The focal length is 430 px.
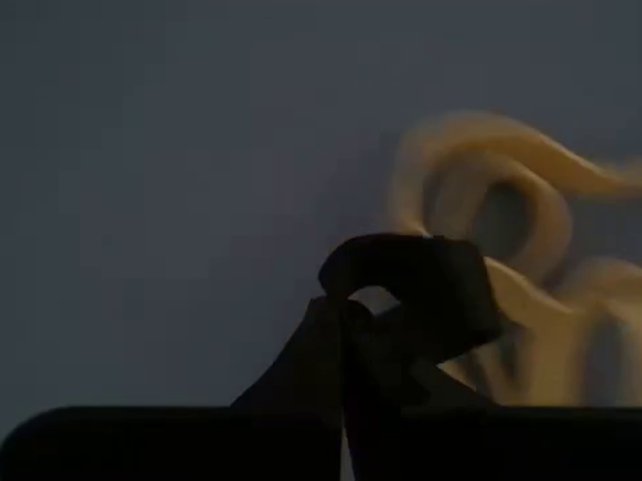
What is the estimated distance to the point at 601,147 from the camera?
0.151 meters

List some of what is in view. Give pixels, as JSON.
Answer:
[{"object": "tan-orange bands", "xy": [535, 227]}, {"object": "black rubber band", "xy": [415, 286]}]

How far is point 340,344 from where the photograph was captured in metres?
0.081

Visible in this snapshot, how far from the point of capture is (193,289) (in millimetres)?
154

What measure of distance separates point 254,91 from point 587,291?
129 mm

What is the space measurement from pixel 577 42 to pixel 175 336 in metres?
0.172

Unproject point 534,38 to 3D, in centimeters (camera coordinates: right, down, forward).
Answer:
(7.3, -6.9, 15.2)

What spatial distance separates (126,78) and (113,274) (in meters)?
0.072

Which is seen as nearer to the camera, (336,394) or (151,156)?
(336,394)

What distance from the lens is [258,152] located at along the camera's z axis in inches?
6.07

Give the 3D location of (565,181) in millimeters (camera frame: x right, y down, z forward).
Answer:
(80, -19, 146)

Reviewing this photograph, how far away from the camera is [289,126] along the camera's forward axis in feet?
0.506

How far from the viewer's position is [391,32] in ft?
0.504

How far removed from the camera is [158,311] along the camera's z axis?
15.4 cm

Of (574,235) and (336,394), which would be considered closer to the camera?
(336,394)

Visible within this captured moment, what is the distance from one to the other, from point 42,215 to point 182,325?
0.221 feet

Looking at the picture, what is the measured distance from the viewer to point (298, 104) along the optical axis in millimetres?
154
